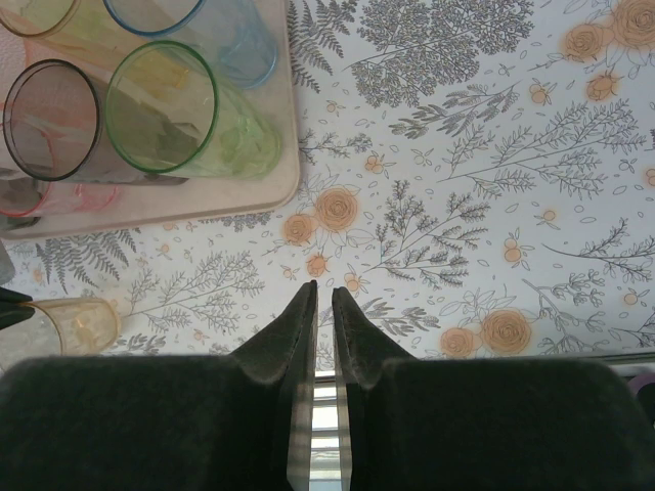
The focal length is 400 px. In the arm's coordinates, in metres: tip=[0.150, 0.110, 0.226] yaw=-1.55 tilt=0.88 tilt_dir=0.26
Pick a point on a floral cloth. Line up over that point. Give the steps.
Floral cloth: pixel (476, 194)
Going straight down, the gripper lands at: (394, 260)
Gap right in the picture ≈ 0.069 m
Gap up in the picture ≈ 0.057 m
Picture right, in the arm's axes = (cos(yaw), sin(yaw)) = (cos(-1.55), sin(-1.55)) = (0.021, -1.000)
Picture up, in the arm's axes = (-sin(yaw), cos(yaw)) = (1.000, 0.021)
Move = gap right × picture right + gap up × picture up = 0.069 × (0.021, -1.000) + 0.057 × (1.000, 0.021) = (0.058, -0.068) m
Target = tip + move = (0.150, 0.110) + (0.058, -0.068) = (0.208, 0.042) m
Distance to move = √(0.058² + (-0.068)²) = 0.089 m
Lined up before moving (within 0.02 m)? 0.089 ≥ 0.02, so no
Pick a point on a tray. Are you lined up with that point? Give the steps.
Tray: pixel (199, 198)
Going straight down, the gripper lands at: (394, 260)
Gap right in the picture ≈ -0.194 m
Gap up in the picture ≈ 0.057 m
Picture right, in the arm's axes = (cos(yaw), sin(yaw)) = (cos(-1.55), sin(-1.55)) = (0.021, -1.000)
Picture up, in the arm's axes = (-sin(yaw), cos(yaw)) = (1.000, 0.021)
Move = gap right × picture right + gap up × picture up = -0.194 × (0.021, -1.000) + 0.057 × (1.000, 0.021) = (0.053, 0.195) m
Target = tip + move = (0.150, 0.110) + (0.053, 0.195) = (0.203, 0.305) m
Distance to move = √(0.053² + 0.195²) = 0.202 m
Lined up (within 0.02 m)? 0.202 ≥ 0.02, so no
